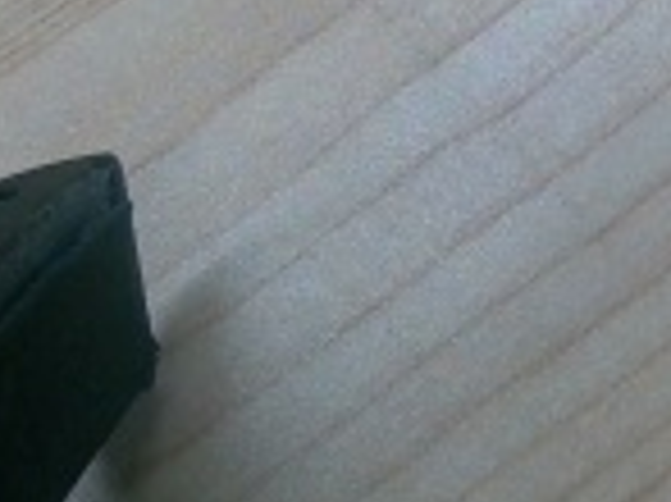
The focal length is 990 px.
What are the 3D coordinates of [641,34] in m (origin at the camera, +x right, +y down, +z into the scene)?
(0.034, -0.024, 0.104)

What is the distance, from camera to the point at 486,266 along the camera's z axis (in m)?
0.10

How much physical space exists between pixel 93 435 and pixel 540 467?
3.9cm

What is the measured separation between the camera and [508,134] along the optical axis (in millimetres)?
103

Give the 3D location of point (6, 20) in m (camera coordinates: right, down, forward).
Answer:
(-0.036, -0.026, 0.119)

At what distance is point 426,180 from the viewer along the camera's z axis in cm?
10.3

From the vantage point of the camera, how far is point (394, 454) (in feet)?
0.31

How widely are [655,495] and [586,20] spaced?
2.02 inches

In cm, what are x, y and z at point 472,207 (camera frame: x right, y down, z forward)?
(1.4, -0.5, 10.1)

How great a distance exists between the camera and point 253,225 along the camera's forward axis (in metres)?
0.10

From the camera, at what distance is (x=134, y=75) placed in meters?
0.11

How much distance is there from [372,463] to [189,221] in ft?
0.10

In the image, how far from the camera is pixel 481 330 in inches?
3.81

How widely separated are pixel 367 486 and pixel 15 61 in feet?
0.20

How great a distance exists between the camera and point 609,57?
0.10m

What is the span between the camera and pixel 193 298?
0.10 meters

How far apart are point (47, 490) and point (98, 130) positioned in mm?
47
